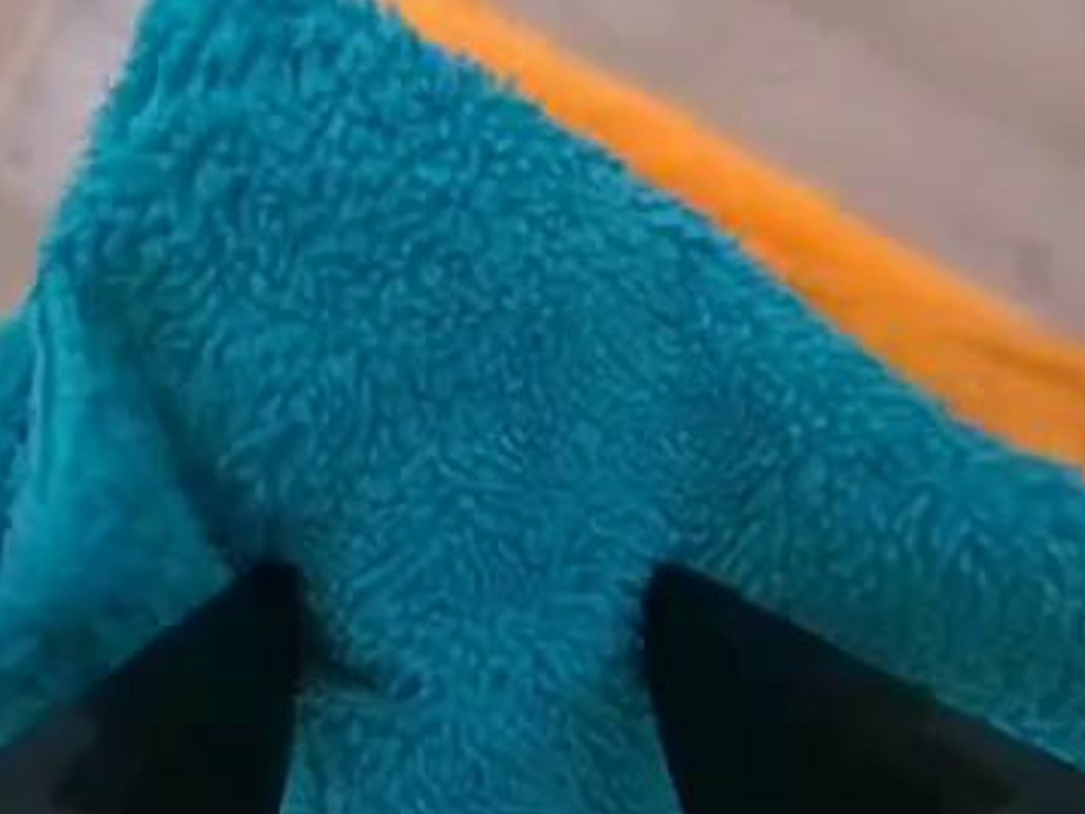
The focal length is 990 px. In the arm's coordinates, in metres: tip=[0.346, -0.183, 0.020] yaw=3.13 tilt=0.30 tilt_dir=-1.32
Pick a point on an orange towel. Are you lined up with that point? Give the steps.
Orange towel: pixel (1010, 353)
Spot straight below the gripper: (497, 614)
Gap right in the picture ≈ 0.069 m
Gap up in the picture ≈ 0.030 m
Picture right, in the arm's axes = (cos(yaw), sin(yaw)) = (cos(3.13), sin(3.13)) = (-1.000, 0.012)
Picture up, in the arm's axes = (-sin(yaw), cos(yaw)) = (-0.012, -1.000)
Move = gap right × picture right + gap up × picture up = 0.069 × (-1.000, 0.012) + 0.030 × (-0.012, -1.000) = (-0.069, -0.029) m
New position = tip + move = (0.346, -0.183) + (-0.069, -0.029) = (0.277, -0.212) m
Distance to move = √((-0.069)² + (-0.029)²) = 0.075 m
Lined up (within 0.02 m)? 0.075 ≥ 0.02, so no
